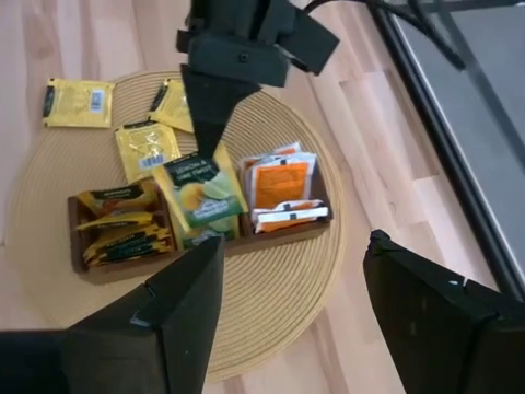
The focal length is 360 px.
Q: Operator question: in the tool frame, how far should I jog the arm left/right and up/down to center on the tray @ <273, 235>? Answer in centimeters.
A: Left: 0.4 centimeters and down: 10.6 centimeters.
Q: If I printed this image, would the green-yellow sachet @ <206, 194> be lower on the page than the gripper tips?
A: No.
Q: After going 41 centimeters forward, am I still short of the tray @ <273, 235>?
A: No.
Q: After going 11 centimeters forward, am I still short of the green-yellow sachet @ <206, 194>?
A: Yes.
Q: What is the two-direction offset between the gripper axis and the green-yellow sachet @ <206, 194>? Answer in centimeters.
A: Left: 6.4 centimeters and down: 5.4 centimeters.
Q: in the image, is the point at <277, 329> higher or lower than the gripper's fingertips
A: Lower.
